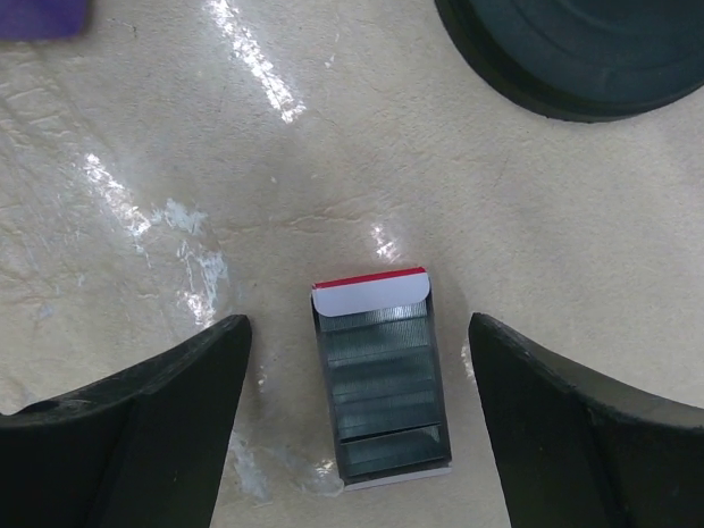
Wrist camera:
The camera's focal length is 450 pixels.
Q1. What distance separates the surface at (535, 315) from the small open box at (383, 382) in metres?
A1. 0.060

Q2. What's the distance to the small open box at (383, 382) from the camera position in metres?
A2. 0.150

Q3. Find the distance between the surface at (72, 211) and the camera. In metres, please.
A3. 0.146

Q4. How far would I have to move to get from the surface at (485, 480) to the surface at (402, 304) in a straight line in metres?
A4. 0.080

